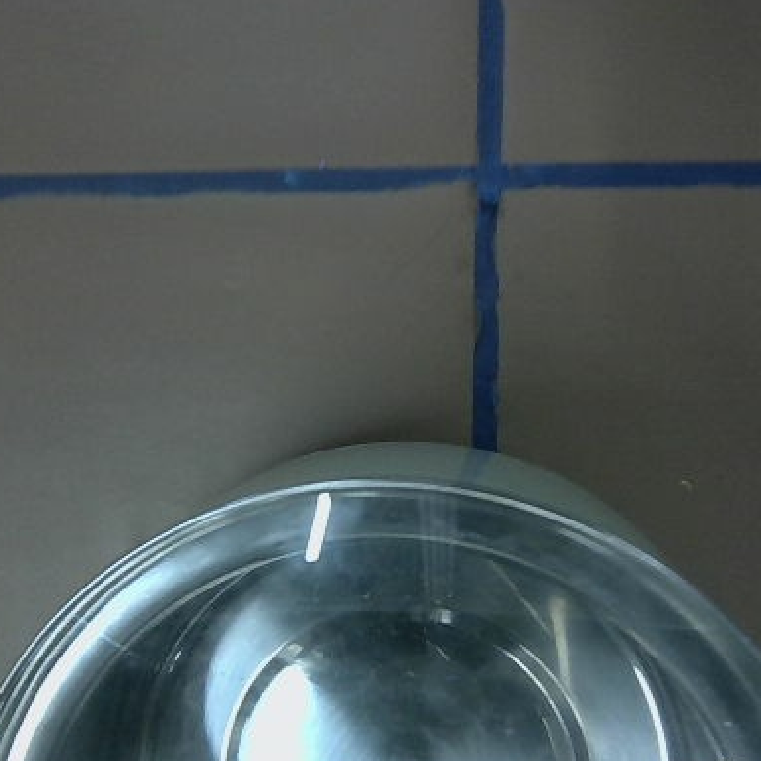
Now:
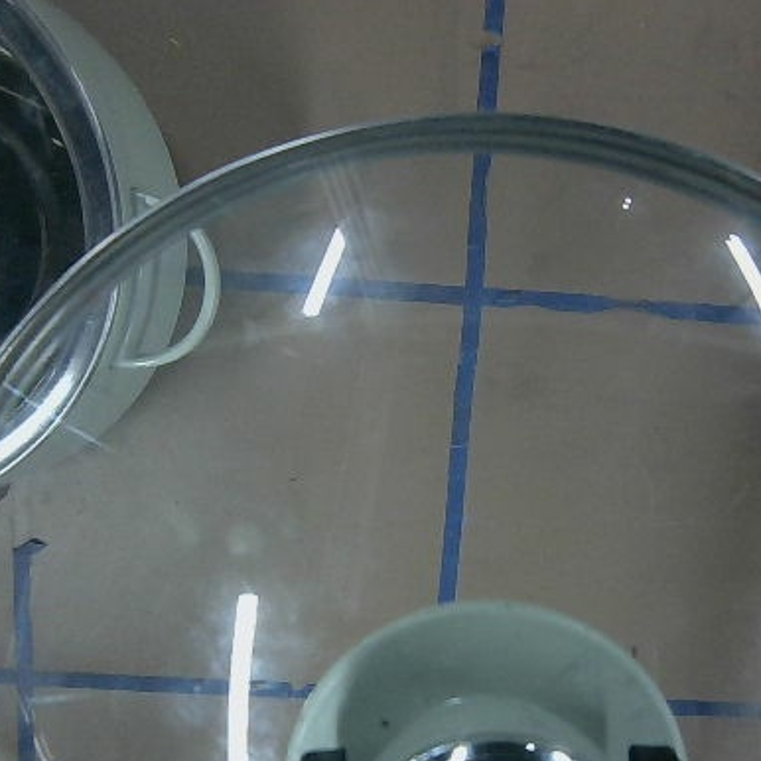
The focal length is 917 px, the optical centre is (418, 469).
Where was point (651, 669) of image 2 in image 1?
out of view
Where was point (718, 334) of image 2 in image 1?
out of view
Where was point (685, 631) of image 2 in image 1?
out of view
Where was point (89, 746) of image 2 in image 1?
out of view
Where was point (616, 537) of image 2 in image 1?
out of view
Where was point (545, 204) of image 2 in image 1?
out of view
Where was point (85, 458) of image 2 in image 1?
out of view
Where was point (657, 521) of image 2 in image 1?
out of view
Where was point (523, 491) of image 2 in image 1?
out of view
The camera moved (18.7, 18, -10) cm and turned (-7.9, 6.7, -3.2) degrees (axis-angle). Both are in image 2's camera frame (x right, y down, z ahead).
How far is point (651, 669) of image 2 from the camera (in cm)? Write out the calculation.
Same point in image 1: out of view, so can't triangulate
Depth ≈ 55.6 cm
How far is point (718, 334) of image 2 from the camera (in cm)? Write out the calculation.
Same point in image 1: out of view, so can't triangulate
Depth ≈ 51.5 cm
